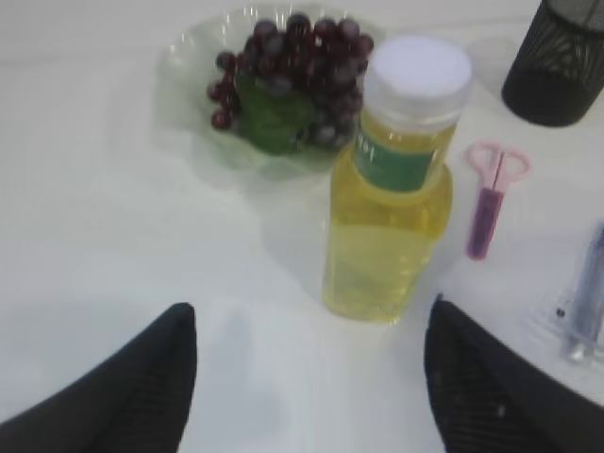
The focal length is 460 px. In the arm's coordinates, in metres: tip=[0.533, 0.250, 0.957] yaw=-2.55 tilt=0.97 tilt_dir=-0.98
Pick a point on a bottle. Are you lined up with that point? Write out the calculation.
Bottle: at (395, 189)
Where the gripper would land, going straight down: (301, 446)
Offset right in the picture ≈ 0.039 m
Offset up in the picture ≈ 0.085 m
Picture right, in the arm's axes = (cos(yaw), sin(yaw)) = (cos(-2.55), sin(-2.55)) = (-0.830, -0.558)
Picture up, in the arm's axes = (-sin(yaw), cos(yaw)) = (0.558, -0.830)
Move = offset right × picture right + offset up × picture up = 0.039 × (-0.830, -0.558) + 0.085 × (0.558, -0.830) = (0.015, -0.092) m
Target = tip + move = (0.533, 0.250) + (0.015, -0.092) = (0.548, 0.158) m
Length of the move = √(0.015² + (-0.092)²) = 0.093 m
Lined up (within 0.02 m)? 0.093 ≥ 0.02, so no
